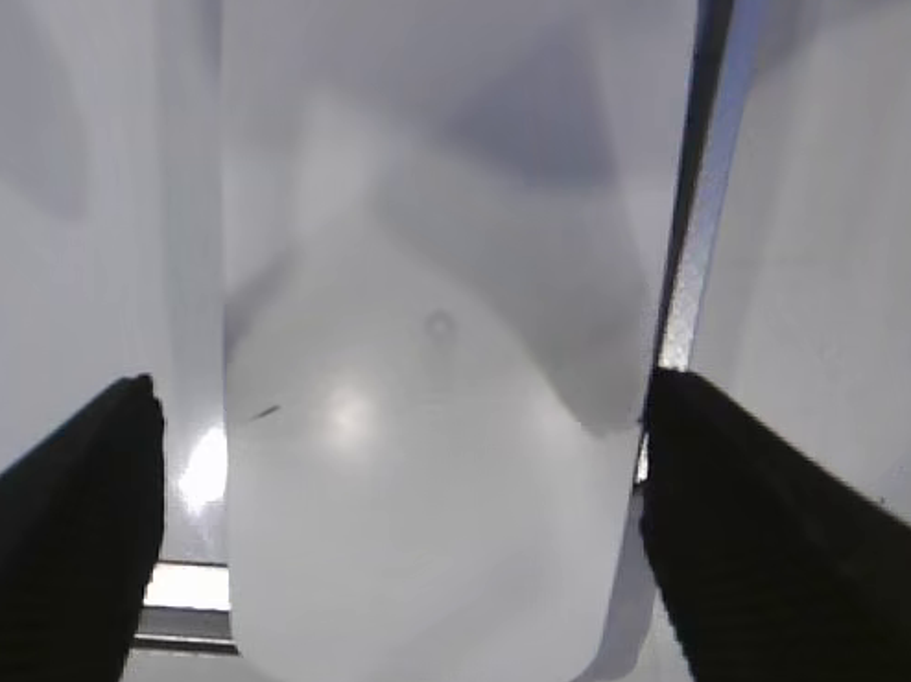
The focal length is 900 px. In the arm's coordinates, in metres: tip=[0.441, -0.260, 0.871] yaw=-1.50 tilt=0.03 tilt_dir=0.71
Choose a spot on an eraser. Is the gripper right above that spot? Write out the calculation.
Eraser: at (450, 277)
Spot straight below the gripper: (399, 396)
Gap right in the image ≈ 0.006 m
Gap up in the image ≈ 0.019 m
Image right, in the arm's axes = (cos(yaw), sin(yaw)) = (cos(-1.50), sin(-1.50)) = (0.071, -0.997)
Image up, in the arm's axes = (-sin(yaw), cos(yaw)) = (0.997, 0.071)
Move = gap right × image right + gap up × image up = 0.006 × (0.071, -0.997) + 0.019 × (0.997, 0.071) = (0.019, -0.005) m
Target = tip + move = (0.441, -0.260) + (0.019, -0.005) = (0.460, -0.265) m
Distance to move = √(0.019² + (-0.005)²) = 0.01965 m
Lined up (within 0.02 m)? 0.01965 < 0.02, so yes
